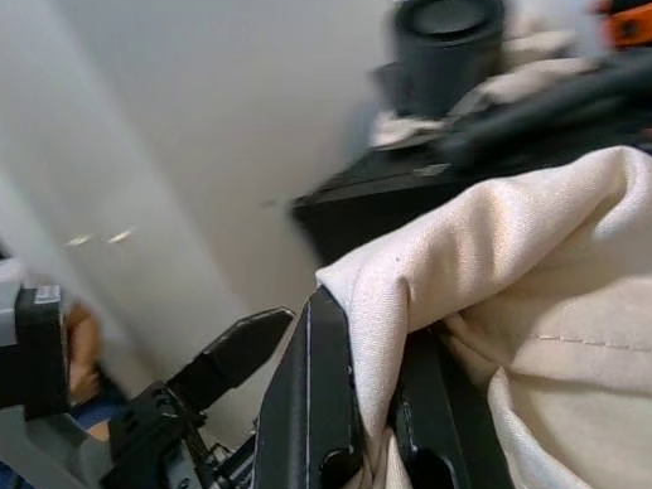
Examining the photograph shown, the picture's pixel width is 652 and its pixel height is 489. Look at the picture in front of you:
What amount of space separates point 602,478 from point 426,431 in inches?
1.20

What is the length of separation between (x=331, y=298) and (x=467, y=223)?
0.03 m

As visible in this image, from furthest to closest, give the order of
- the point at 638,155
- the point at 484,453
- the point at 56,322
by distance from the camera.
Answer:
the point at 56,322 > the point at 638,155 > the point at 484,453

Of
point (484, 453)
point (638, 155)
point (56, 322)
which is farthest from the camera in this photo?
point (56, 322)

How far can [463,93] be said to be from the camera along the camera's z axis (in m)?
0.56

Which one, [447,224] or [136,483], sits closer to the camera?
[447,224]

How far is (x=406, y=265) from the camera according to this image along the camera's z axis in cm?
7.9

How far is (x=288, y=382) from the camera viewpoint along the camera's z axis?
0.242 ft

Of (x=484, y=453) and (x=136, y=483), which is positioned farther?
(x=136, y=483)

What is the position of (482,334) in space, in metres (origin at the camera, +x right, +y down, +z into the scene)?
(0.026, 0.015, 0.087)

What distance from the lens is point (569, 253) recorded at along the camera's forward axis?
3.44 inches

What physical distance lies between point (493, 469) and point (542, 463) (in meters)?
0.01

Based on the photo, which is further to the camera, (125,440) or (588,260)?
(125,440)

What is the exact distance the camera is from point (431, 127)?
57.4 centimetres

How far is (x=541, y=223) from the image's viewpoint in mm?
82

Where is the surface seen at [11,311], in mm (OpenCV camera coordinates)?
(-102, 22, 164)

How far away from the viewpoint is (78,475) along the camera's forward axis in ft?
0.57

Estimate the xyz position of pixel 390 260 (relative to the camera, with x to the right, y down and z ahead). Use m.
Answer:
(0.010, 0.002, 0.082)

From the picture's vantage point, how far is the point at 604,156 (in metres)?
0.09

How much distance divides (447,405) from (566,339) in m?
0.03

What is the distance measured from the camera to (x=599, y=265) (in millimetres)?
88

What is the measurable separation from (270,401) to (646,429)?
0.180 feet
